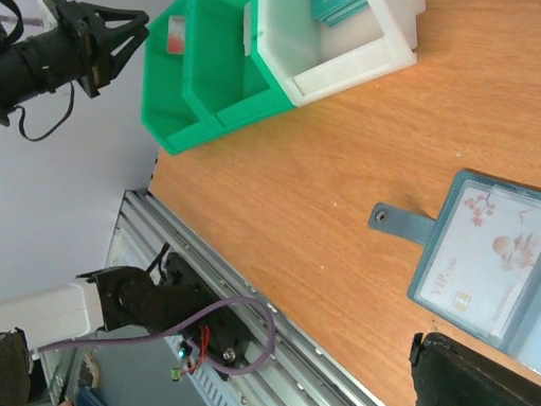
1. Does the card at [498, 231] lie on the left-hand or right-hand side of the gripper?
right
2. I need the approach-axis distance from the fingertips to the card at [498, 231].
16.5 centimeters
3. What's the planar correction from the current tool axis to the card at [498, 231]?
18.2 centimeters right, 6.0 centimeters down
